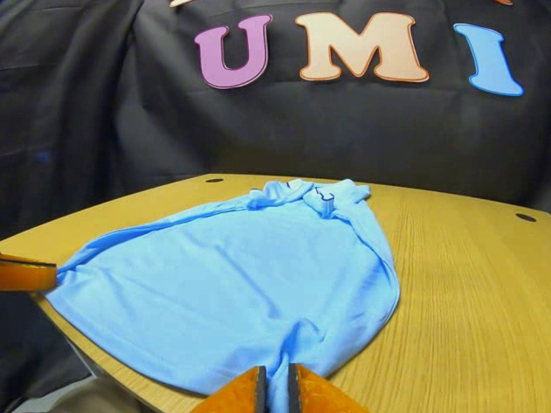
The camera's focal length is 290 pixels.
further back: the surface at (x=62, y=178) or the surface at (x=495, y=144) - the surface at (x=62, y=178)
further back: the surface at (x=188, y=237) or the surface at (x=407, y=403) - the surface at (x=188, y=237)
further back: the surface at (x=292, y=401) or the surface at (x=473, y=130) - the surface at (x=473, y=130)
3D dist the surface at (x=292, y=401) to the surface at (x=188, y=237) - 0.292 meters
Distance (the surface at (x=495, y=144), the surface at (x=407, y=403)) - 0.792 meters
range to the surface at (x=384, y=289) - 0.224 meters
